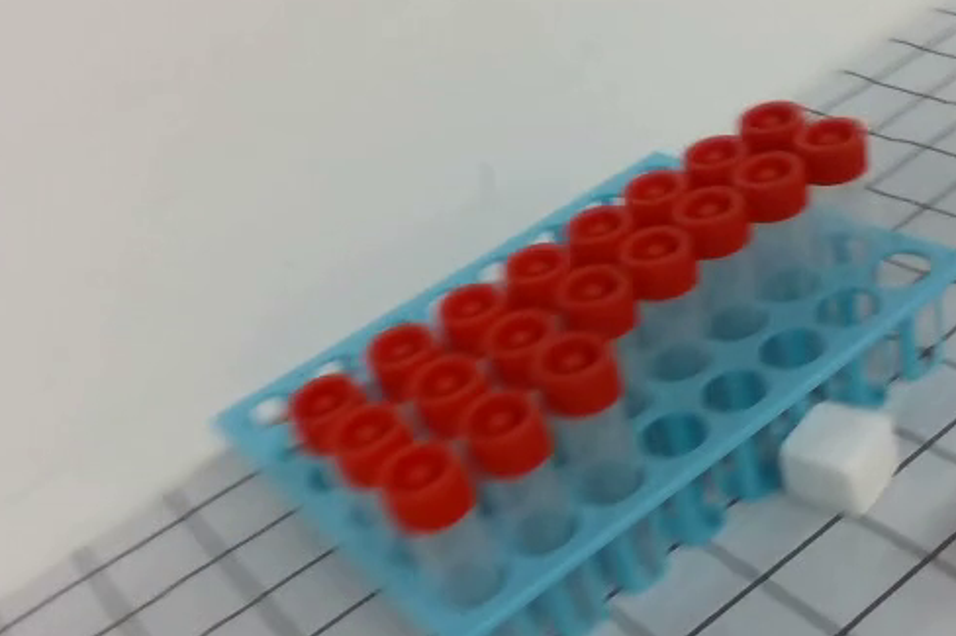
Query: Please work out how wide the red-capped test tube at (x=504, y=427) is. I need it in mm. No need to be exact.
Result: Roughly 25 mm.
Query: Tell me how far into the scene the red-capped test tube at (x=504, y=427) sits, measured from the camera. I need it in mm. No need to be exact.
Result: About 400 mm from the camera.
